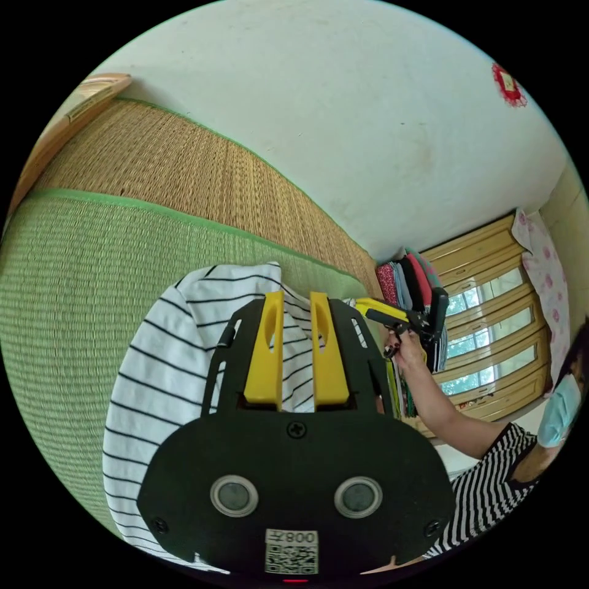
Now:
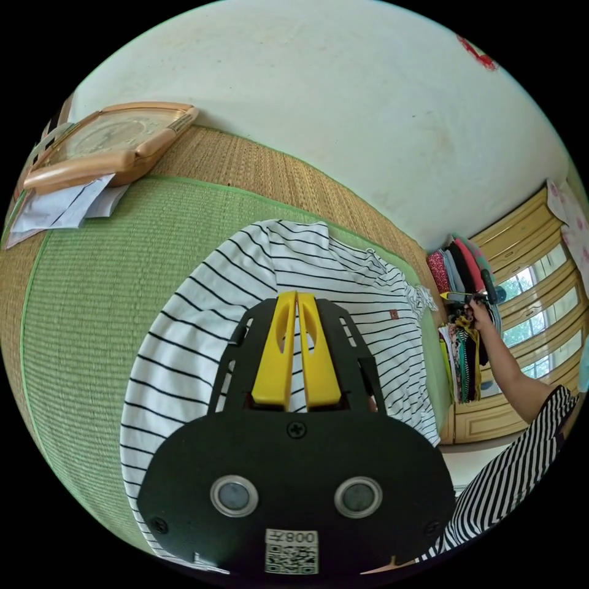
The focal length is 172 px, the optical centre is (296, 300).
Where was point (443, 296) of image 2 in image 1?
[390, 310]
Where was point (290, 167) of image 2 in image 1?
[232, 159]
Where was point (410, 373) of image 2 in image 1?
hidden
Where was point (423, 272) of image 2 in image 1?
[372, 286]
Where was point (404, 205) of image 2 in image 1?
[363, 217]
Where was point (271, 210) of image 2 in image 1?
[181, 235]
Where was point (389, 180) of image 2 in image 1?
[353, 188]
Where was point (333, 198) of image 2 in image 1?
[283, 206]
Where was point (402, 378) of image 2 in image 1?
hidden
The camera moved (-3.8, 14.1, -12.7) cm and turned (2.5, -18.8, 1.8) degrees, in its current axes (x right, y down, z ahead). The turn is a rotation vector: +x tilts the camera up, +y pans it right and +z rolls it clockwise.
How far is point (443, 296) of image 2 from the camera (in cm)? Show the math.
Same point in image 1: (390, 310)
Lens distortion: too large to triangulate
Depth by eye ~ 117.6 cm
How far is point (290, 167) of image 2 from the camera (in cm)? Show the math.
Same point in image 1: (232, 159)
Lens distortion: too large to triangulate
Depth by eye ~ 54.9 cm
